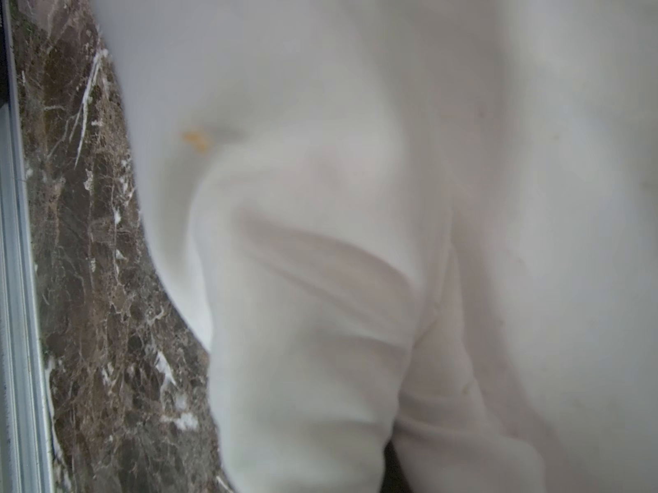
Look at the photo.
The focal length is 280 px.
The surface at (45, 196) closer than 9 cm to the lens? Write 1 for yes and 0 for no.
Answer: 0
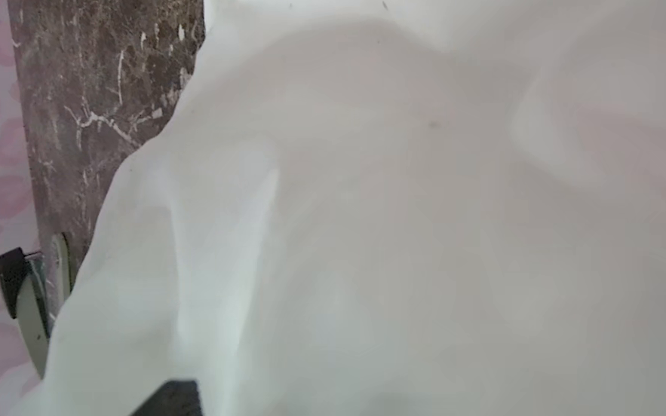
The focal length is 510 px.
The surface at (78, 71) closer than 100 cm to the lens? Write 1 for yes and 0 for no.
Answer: 1
